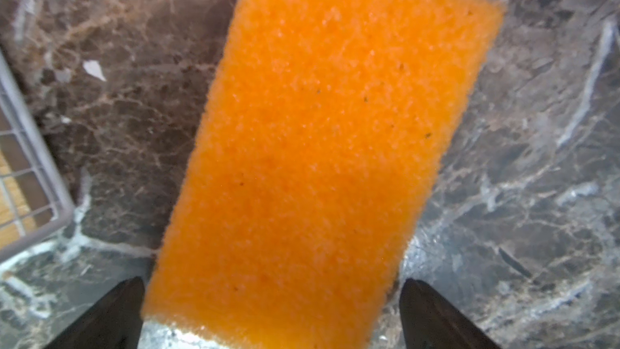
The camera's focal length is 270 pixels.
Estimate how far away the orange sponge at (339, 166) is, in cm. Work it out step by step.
True size ≈ 6.8 cm
Edge pixels: (205, 110), (424, 202)
Size in pixels = √((424 - 205)² + (202 - 110)²) = 238 px
Depth = focal length × true size / size in pixels = 270 × 6.8 / 238 = 7.7 cm
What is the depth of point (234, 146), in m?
0.077
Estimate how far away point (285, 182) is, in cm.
7.8
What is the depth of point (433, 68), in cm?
7.5
